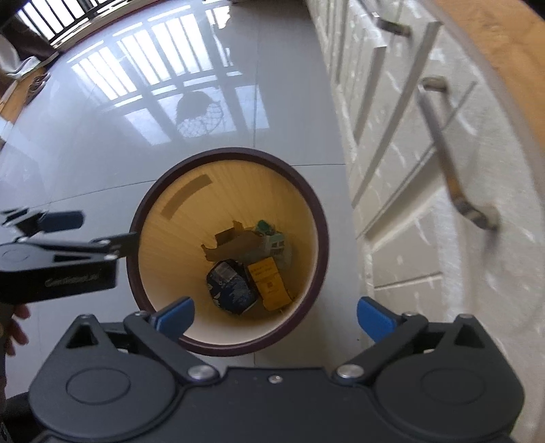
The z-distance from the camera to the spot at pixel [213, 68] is 70cm.
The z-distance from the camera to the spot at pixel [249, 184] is 36cm.
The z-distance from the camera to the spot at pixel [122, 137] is 66cm.
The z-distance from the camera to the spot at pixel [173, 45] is 79cm.
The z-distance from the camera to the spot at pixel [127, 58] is 82cm.
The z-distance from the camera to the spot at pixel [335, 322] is 47cm.
